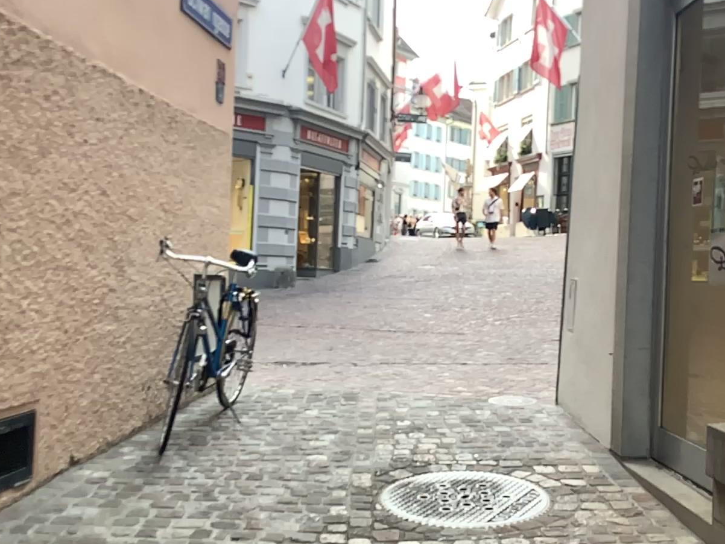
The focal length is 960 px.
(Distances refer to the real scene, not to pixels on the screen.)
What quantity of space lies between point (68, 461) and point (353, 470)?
130 centimetres

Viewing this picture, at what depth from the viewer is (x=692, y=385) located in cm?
450

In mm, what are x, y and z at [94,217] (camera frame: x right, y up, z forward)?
(-1232, 252, 4517)

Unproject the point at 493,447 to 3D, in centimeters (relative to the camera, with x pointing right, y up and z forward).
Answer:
(68, -91, 493)

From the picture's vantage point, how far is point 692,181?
4.55 m

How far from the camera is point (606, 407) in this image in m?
4.70

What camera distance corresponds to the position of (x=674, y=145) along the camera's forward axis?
447 cm

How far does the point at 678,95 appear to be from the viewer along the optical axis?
454 centimetres

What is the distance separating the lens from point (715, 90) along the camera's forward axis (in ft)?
15.0

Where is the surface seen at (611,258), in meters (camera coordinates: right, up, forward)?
(1.24, 0.07, 4.73)

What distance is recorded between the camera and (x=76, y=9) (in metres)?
4.24

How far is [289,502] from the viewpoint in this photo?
4.09m

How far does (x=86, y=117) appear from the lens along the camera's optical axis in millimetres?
4388
